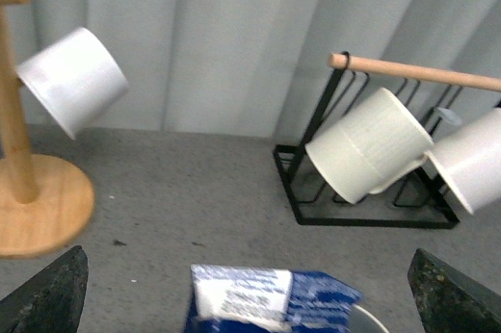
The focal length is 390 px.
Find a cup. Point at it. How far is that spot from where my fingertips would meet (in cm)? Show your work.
Where the fingertips would meet: pixel (248, 261), depth ≈ 10.2 cm
Cup: pixel (73, 77), depth ≈ 29.8 cm
Forward = object depth - fingertip depth = 29.8 - 10.2 = 19.6 cm
Right of the fingertips ≈ -11.6 cm
Down from the fingertips ≈ -10.7 cm
Total distance = √(forward² + right² + down²) = √(19.6² + (-11.6)² + (-10.7)²) = 25.2 cm
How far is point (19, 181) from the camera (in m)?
0.356
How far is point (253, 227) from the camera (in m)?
0.437
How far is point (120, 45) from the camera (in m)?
0.418
